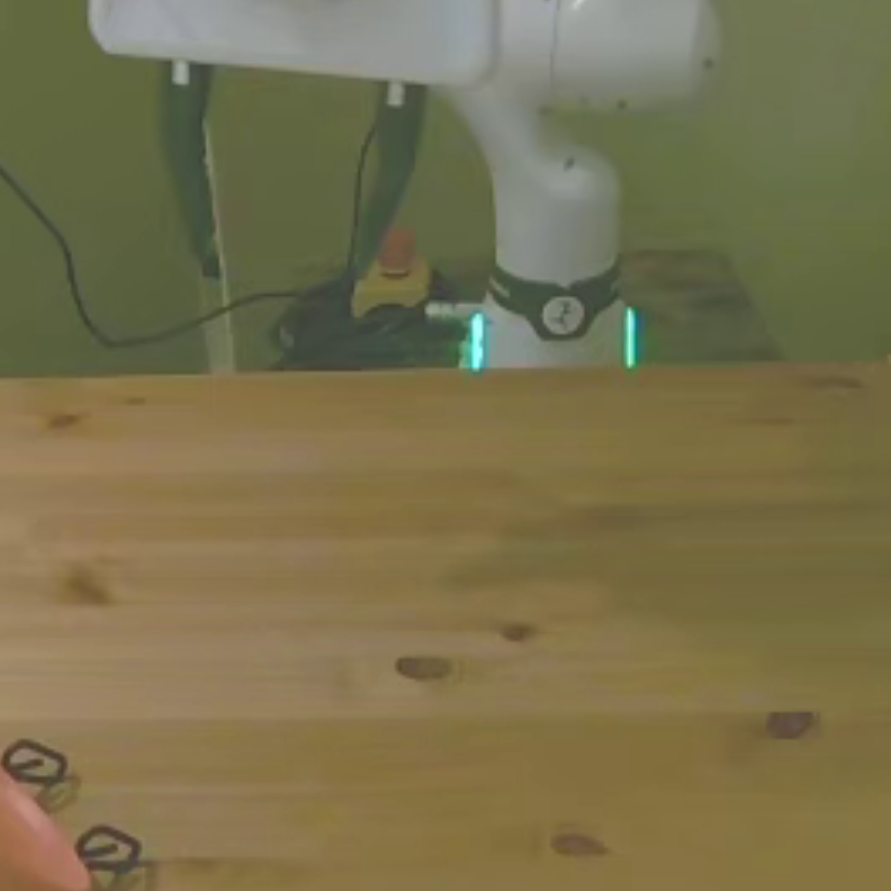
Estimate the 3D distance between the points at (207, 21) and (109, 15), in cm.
5.0
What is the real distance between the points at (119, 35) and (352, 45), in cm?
11.7
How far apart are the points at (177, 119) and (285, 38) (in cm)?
7.1
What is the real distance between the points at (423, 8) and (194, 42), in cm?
11.3
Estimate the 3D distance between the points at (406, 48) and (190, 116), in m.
0.12
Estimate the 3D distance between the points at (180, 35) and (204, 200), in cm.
8.2
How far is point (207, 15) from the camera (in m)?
0.63
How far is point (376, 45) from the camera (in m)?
0.61
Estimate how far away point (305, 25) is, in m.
0.62
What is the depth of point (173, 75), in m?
0.65
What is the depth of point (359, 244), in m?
0.65
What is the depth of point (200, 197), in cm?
66.7
